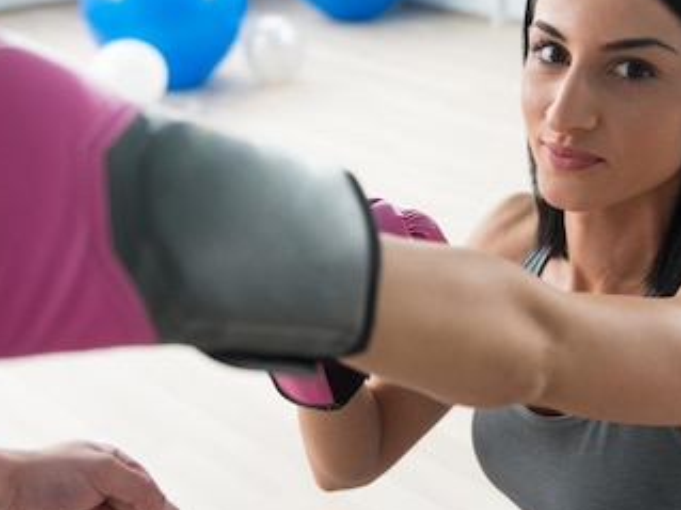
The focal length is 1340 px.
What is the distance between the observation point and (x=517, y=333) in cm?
70

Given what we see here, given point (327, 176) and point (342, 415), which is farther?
point (342, 415)

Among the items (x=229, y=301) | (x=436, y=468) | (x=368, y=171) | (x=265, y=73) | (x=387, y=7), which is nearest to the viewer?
(x=229, y=301)

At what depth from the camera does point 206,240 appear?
0.59m

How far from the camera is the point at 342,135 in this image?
4.06 metres

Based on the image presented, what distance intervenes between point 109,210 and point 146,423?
211cm

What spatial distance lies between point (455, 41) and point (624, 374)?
173 inches

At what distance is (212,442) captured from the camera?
8.45 feet

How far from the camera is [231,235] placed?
593mm

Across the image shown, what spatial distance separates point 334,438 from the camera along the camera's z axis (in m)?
1.37

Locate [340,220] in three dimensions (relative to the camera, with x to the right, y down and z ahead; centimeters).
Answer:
(0, -2, 62)

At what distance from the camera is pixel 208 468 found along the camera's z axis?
2.50 metres

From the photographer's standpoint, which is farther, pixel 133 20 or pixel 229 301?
pixel 133 20

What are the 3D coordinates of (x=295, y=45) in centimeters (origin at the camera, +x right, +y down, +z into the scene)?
(-15, -70, 452)

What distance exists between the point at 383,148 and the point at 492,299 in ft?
10.7

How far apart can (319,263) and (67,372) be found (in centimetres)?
234

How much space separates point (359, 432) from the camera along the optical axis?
1.37 m

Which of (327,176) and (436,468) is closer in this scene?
(327,176)

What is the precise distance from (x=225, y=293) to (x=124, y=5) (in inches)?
152

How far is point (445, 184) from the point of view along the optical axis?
363 centimetres

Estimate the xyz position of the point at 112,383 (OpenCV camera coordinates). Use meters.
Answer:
(-0.47, 0.26, 2.80)

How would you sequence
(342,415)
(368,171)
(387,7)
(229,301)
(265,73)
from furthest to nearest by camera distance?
(387,7)
(265,73)
(368,171)
(342,415)
(229,301)

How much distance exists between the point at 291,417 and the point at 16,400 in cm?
57
